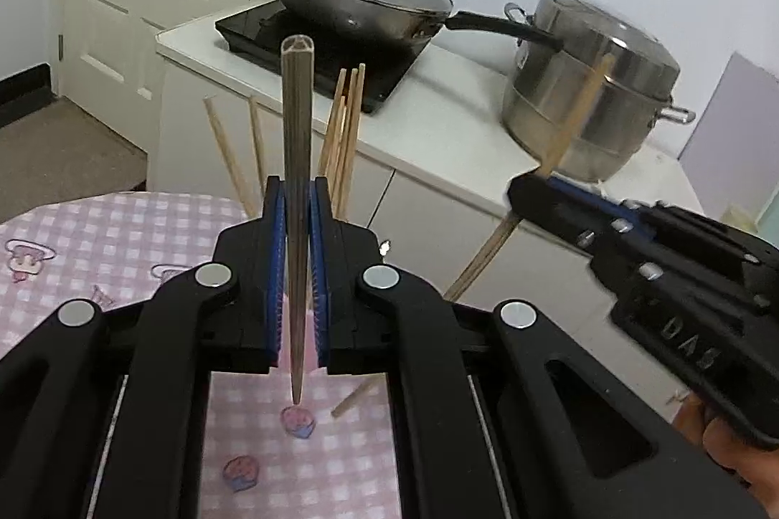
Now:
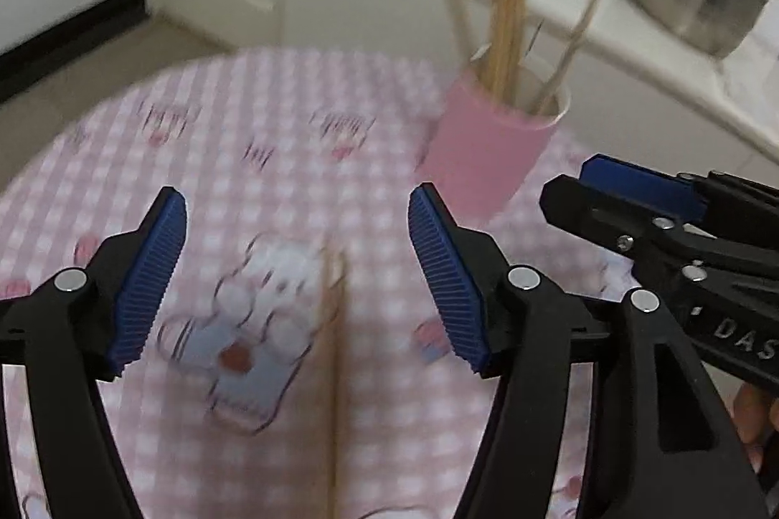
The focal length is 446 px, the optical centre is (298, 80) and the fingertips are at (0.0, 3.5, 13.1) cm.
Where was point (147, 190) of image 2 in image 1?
[8, 325]
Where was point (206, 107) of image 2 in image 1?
[62, 251]
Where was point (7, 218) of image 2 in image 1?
out of view
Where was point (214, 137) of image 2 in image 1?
[66, 281]
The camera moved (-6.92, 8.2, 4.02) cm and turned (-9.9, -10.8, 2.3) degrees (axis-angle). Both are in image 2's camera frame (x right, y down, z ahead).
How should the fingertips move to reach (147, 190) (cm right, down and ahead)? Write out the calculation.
In image 1: (8, 325)
Lens distortion: too large to triangulate
Estimated depth ~ 30.8 cm
Right of the camera ~ -11.1 cm
Down from the camera ~ 8.1 cm
From the fingertips = (right, down, depth) - fingertips = (-11.1, 8.1, 30.8) - (0.0, 3.5, 13.1) = (-11.1, 4.6, 17.7) cm
Would the fingertips close on that exact spot? no
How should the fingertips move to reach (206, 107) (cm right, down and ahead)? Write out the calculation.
In image 1: (62, 251)
Lens distortion: too large to triangulate
Estimated depth ~ 38.5 cm
Right of the camera = (x - centre x) * depth / focal length = (206 - 298) * 38.5 / 446 = -7.9 cm
Down from the camera = (y - centre y) * depth / focal length = (107 - 80) * 38.5 / 446 = 2.3 cm
From the fingertips = (right, down, depth) - fingertips = (-7.9, 2.3, 38.5) - (0.0, 3.5, 13.1) = (-7.9, -1.2, 25.4) cm
Would the fingertips close on that exact spot? no
